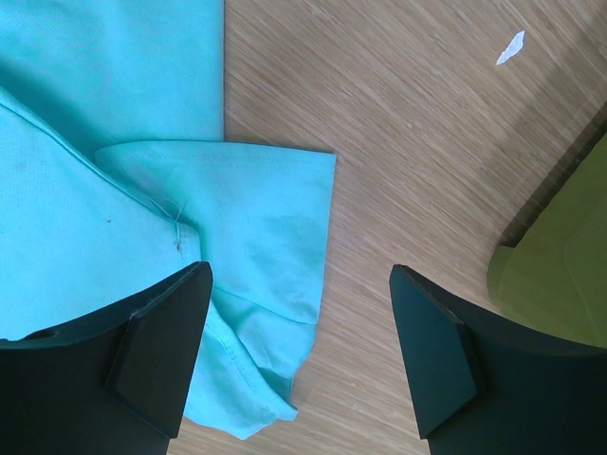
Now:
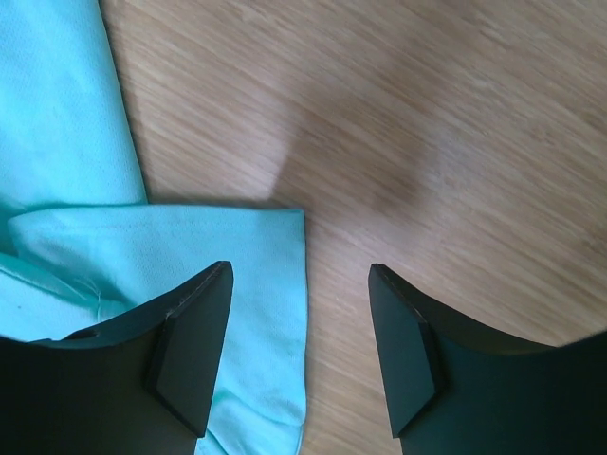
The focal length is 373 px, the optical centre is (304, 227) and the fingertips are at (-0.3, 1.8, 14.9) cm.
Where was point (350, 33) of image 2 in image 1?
[372, 33]
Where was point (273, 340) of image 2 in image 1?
[303, 253]
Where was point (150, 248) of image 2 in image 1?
[221, 178]
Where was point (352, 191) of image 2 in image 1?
[363, 131]
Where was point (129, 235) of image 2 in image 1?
[208, 165]
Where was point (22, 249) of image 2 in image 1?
[113, 173]
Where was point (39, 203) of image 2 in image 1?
[131, 136]
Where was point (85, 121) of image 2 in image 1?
[200, 75]
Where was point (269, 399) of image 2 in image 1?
[295, 303]
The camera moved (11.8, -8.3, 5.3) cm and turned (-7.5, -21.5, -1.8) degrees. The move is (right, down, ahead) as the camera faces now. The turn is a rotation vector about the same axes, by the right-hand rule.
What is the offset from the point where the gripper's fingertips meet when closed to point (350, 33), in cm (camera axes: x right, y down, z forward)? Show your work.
In image 1: (372, 33)
Lens distortion: small
Corrected for the turn = (372, 33) rotated by (7.5, 21.5, 1.8) degrees = (560, -70)
Shift in x = 560 - 350 = 210 px
Pixels from centre = 560 - 304 = 256 px
Depth = (focal length · move right - pixels from centre · move ahead) / shift = (373 · 11.8 - 256 · 5.3) / 210 = (4401.4 - 1356.8) / 210 = 3044.6 / 210 = 14.5 cm
Right of the camera = (x - centre x) · depth / focal length = (350 - 304) · 14.5 / 373 = 1.8 cm
Down from the camera = (y - centre y) · depth / focal length = (33 - 227) · 14.5 / 373 = -7.5 cm
Offset = (right, down, depth) - fingertips = (1.8, -7.5, 14.5) - (-0.3, 1.8, 14.9) = (2.1, -9.3, -0.4) cm
Between the fingers? no
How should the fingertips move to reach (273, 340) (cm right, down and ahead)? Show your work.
In image 1: (303, 253)
Lens distortion: small
Corrected for the turn = (303, 253) rotated by (7.5, 21.5, 1.8) degrees = (450, 206)
Shift in x = 450 - 273 = 177 px
Pixels from centre = 450 - 304 = 146 px
Depth = (focal length · move right - pixels from centre · move ahead) / shift = (373 · 11.8 - 146 · 5.3) / 177 = (4401.4 - 773.8) / 177 = 3627.6 / 177 = 20.5 cm
Right of the camera = (x - centre x) · depth / focal length = (273 - 304) · 20.5 / 373 = -1.7 cm
Down from the camera = (y - centre y) · depth / focal length = (340 - 227) · 20.5 / 373 = 6.2 cm
Offset = (right, down, depth) - fingertips = (-1.7, 6.2, 20.5) - (-0.3, 1.8, 14.9) = (-1.4, 4.4, 5.6) cm
Between the fingers? no
